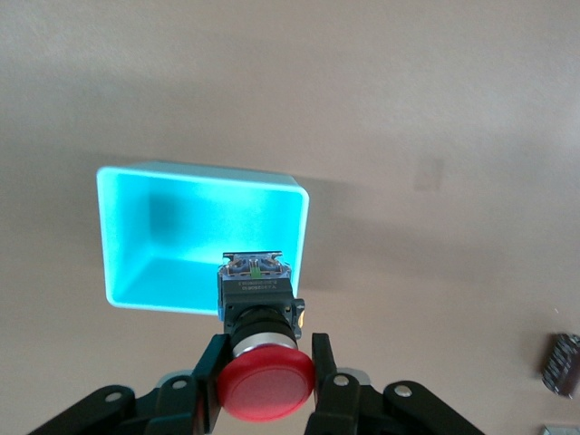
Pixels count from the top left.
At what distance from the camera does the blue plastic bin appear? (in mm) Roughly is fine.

approximately 326 millimeters

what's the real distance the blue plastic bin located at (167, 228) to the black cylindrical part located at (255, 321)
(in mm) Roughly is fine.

approximately 209 millimeters

